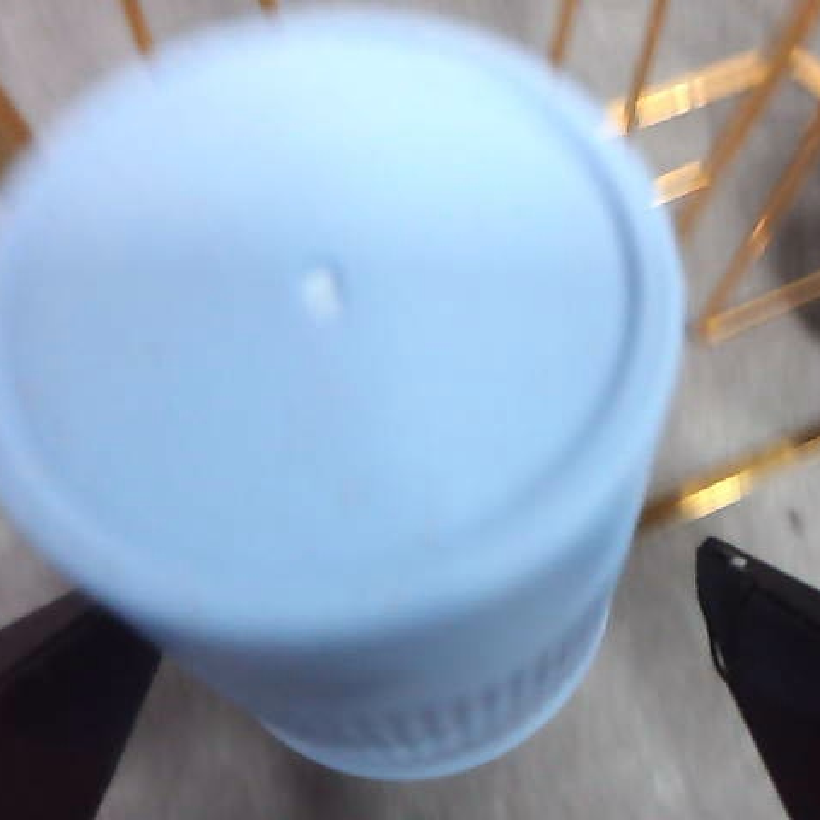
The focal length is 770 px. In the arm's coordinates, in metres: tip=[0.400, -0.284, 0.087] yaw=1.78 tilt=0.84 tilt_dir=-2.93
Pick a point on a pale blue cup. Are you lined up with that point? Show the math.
Pale blue cup: pixel (320, 320)
Spot straight below the gripper: (437, 567)
Error right in the picture ≈ -0.009 m
Error up in the picture ≈ 0.002 m
Picture right, in the arm's axes = (cos(yaw), sin(yaw)) = (cos(1.78), sin(1.78)) = (-0.208, 0.978)
Picture up, in the arm's axes = (-sin(yaw), cos(yaw)) = (-0.978, -0.208)
Move = error right × picture right + error up × picture up = -0.009 × (-0.208, 0.978) + 0.002 × (-0.978, -0.208) = (0.000, -0.009) m
New position = tip + move = (0.400, -0.284) + (0.000, -0.009) = (0.400, -0.293) m
Distance to move = √(0.000² + (-0.009)²) = 0.009 m
Lined up (within 0.02 m)? 0.009 < 0.02, so yes
